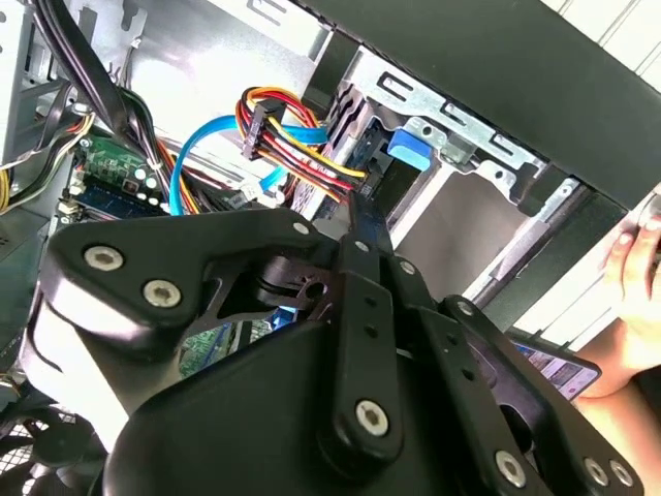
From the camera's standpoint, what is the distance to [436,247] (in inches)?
10.52

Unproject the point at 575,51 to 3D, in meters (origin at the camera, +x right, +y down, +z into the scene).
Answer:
(0.078, -0.061, 0.127)

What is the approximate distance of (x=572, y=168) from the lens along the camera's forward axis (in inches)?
5.78

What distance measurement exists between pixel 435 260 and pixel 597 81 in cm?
14.6

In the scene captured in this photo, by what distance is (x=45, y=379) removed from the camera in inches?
3.03

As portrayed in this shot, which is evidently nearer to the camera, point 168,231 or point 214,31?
point 168,231

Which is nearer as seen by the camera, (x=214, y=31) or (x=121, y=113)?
(x=121, y=113)

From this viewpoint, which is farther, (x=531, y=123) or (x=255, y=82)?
(x=255, y=82)

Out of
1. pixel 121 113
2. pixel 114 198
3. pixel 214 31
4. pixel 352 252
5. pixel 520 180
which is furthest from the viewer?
pixel 114 198

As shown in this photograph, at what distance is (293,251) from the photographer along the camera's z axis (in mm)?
106

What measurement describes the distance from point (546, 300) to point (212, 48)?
37.4 cm

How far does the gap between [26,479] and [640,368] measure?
1.978ft

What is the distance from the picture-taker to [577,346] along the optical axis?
43.7 centimetres

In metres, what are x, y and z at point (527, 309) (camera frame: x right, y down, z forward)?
(0.088, 0.028, 0.180)

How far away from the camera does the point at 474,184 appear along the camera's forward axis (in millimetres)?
252

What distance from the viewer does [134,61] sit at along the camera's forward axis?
283 mm

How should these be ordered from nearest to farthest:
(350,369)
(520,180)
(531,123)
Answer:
(350,369) < (531,123) < (520,180)

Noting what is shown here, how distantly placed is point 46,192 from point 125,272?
322 millimetres

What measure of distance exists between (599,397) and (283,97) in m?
0.591

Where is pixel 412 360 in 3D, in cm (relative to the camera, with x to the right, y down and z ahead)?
(1.9, 2.7, 9.4)

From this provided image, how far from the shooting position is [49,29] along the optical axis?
0.160 metres

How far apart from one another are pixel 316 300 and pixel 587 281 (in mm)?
374

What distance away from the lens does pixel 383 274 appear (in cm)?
12.4
